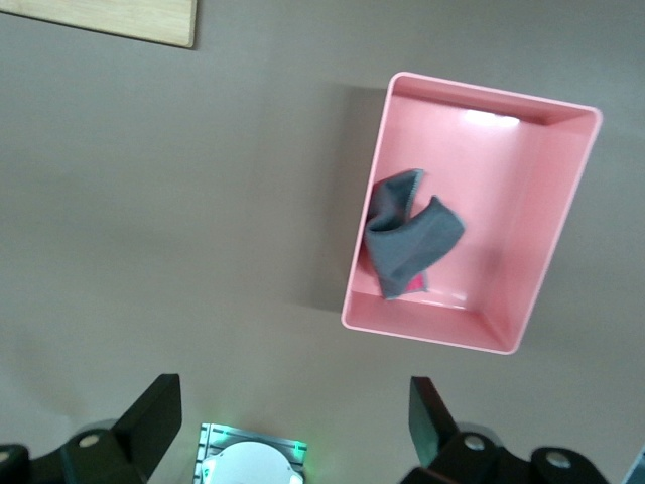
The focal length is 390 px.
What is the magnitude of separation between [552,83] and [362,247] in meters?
0.34

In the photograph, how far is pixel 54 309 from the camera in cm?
64.0

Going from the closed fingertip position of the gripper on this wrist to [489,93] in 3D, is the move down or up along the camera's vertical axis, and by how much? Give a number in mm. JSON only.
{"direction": "up", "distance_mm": 229}

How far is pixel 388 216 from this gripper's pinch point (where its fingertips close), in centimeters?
38.9

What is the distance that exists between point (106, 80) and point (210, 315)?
37.3 centimetres

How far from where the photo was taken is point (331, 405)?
0.68 metres

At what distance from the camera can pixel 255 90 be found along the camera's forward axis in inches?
20.80

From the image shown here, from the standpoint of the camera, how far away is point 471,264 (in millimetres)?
593

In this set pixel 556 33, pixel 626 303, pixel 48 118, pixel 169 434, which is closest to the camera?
pixel 169 434

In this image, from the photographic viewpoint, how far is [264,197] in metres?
0.57

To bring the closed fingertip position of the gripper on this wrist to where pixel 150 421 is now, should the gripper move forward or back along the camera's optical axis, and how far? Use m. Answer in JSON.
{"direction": "back", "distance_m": 0.041}

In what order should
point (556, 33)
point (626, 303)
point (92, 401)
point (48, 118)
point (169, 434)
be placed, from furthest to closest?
1. point (92, 401)
2. point (626, 303)
3. point (48, 118)
4. point (556, 33)
5. point (169, 434)

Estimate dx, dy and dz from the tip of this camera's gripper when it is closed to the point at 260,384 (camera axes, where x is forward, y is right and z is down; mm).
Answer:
(505, -100, 183)

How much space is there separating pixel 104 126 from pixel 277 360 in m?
0.44

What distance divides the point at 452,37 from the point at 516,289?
0.35 meters

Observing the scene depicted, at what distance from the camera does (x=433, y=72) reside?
1.688 ft

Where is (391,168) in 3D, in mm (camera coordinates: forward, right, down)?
(554, 94, -106)

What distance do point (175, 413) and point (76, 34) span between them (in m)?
0.57

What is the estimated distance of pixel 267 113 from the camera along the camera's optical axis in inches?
21.14

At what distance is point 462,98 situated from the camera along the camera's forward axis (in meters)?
0.49

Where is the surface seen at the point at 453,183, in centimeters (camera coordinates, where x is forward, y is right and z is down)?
(55.8, 18.3, -8.7)

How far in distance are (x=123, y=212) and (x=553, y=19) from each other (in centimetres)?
64.8

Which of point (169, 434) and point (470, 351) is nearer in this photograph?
point (169, 434)

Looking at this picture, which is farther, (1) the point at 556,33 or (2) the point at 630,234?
(2) the point at 630,234

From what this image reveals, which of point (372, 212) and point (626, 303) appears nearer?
point (372, 212)

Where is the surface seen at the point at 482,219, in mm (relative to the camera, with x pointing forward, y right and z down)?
(571, 231, -36)

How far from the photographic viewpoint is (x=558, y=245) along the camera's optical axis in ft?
1.90
